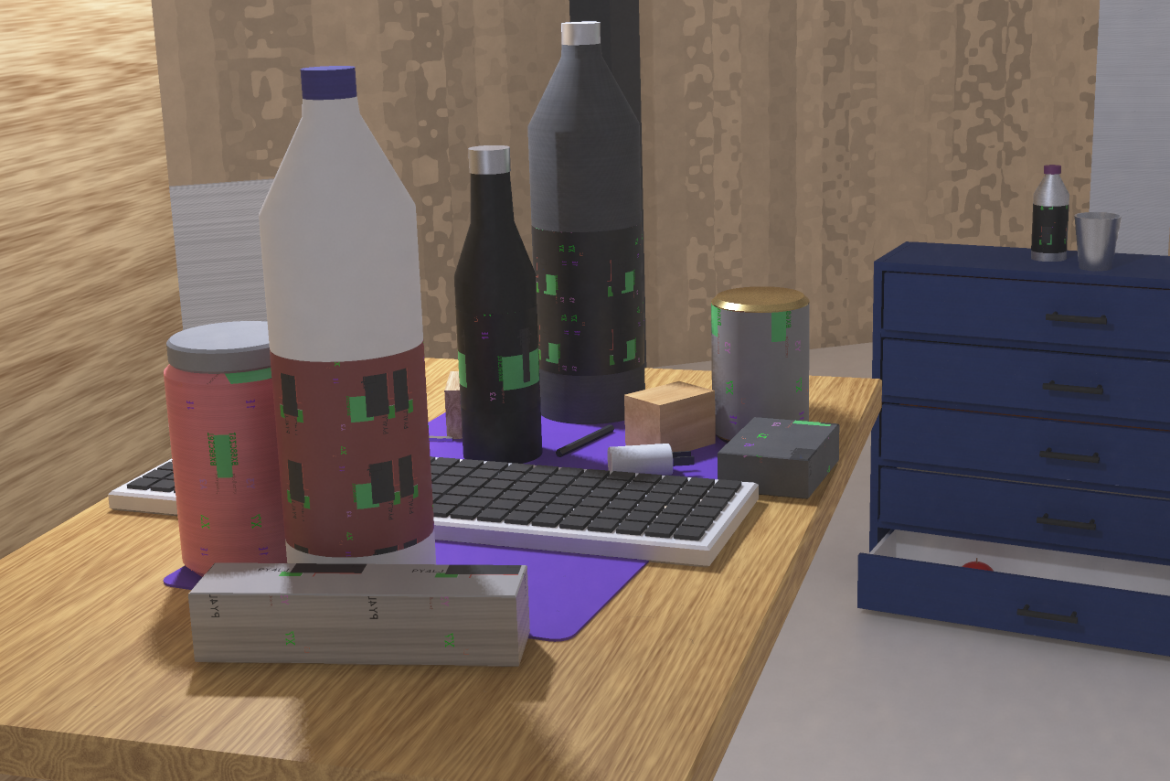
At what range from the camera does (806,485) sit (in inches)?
44.94

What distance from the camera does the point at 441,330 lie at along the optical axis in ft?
15.134

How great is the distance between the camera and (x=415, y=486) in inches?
37.88

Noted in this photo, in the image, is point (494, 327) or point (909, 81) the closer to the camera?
point (494, 327)

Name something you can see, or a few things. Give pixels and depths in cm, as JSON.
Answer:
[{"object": "bottle", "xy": [346, 340], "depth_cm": 91.9}]

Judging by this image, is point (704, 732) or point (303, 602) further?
point (303, 602)

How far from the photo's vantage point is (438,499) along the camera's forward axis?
1127 mm

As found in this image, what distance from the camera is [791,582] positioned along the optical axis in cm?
103.1

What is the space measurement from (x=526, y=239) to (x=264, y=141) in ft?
2.504

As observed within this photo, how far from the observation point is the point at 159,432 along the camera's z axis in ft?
5.299

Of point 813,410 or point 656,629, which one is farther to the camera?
point 813,410

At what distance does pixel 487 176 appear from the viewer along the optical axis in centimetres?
119.5

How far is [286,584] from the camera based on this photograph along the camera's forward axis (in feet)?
2.991

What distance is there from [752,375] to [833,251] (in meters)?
3.767

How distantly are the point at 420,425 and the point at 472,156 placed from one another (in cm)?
30.2

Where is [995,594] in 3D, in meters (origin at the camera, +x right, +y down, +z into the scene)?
(0.721, 0.359, 2.933)

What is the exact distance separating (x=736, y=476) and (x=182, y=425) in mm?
381

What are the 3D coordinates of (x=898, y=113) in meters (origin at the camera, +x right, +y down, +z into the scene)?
(0.920, -0.810, 4.897)
